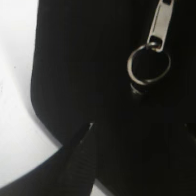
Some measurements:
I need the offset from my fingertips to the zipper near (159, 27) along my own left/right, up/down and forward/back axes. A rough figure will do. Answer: 1cm to the right; 6cm up; 2cm forward
